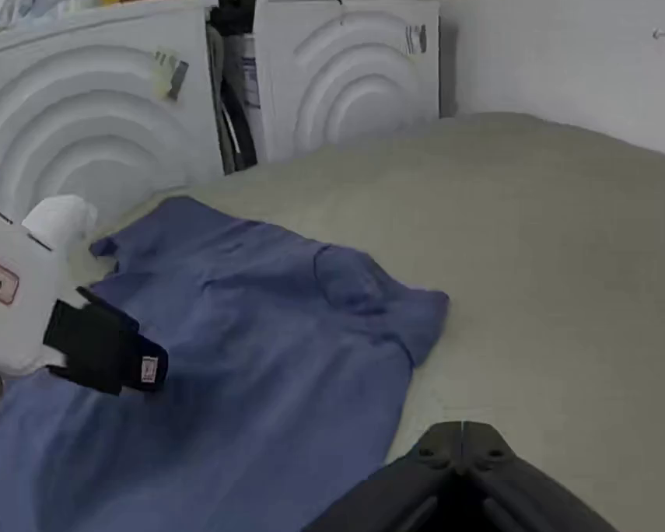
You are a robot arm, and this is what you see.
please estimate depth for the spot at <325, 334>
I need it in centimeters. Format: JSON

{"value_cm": 36.4}

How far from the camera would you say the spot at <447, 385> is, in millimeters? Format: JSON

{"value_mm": 300}

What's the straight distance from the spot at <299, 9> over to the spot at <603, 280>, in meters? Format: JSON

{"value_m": 0.809}

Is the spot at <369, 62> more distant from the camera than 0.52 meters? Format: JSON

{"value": true}

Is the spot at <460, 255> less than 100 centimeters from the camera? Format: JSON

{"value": true}

